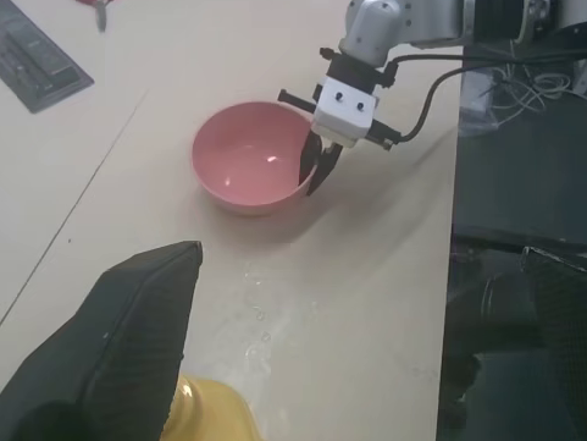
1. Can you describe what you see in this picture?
Another robot arm's gripper is holding the rim of a pink bowl on a pale tabletop, with a yellow object at the bottom edge and dark gripper fingers in the foreground.
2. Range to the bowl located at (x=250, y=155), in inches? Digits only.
20.4
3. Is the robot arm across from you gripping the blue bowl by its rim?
The bowl is pink, not blue.
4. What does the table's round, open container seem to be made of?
It looks like it's made of smooth, shiny plastic.
